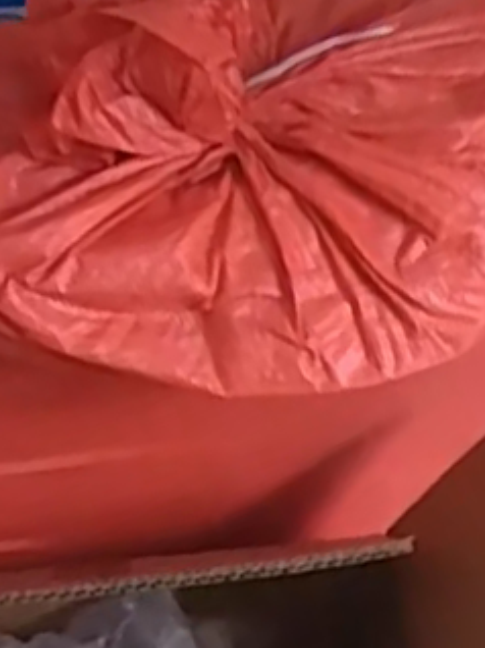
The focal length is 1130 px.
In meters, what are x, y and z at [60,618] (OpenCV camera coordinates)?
(-0.126, 0.203, 0.773)

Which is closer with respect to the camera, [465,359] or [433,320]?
[433,320]

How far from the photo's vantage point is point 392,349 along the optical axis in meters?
0.592

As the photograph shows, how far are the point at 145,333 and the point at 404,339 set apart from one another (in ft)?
0.444

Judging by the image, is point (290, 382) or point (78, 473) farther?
point (78, 473)

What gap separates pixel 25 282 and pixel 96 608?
12.28 inches

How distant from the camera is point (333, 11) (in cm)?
71.7

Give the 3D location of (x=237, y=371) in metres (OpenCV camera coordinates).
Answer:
(-0.003, 0.025, 0.575)

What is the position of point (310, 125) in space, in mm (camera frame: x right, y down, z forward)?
(36, -103, 597)

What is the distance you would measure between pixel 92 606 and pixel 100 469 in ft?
0.420

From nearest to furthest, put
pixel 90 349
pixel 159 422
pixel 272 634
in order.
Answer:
pixel 90 349 → pixel 159 422 → pixel 272 634

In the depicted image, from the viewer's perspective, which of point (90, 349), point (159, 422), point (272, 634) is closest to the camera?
point (90, 349)

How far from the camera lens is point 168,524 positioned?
0.754 metres

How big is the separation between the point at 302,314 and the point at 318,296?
0.049 ft

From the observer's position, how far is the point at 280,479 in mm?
753

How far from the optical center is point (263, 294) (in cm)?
57.3

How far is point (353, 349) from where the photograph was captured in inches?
23.06

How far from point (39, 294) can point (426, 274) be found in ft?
0.647

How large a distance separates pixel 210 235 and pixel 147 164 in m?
0.052

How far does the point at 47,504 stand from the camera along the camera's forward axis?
70.8 cm

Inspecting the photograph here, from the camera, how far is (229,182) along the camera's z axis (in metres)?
0.598

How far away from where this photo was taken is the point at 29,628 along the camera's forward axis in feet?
2.547

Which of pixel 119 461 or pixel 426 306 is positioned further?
pixel 119 461
